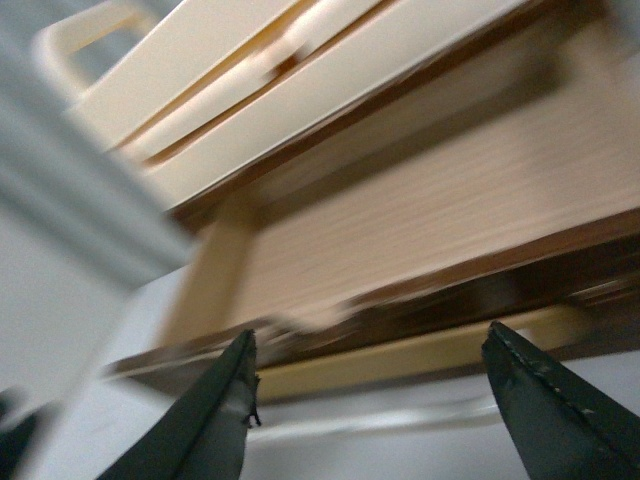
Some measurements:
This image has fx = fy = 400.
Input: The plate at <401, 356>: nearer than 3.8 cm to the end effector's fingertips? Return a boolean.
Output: False
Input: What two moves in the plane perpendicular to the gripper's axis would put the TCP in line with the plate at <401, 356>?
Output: Right: 2.8 cm; down: 6.4 cm
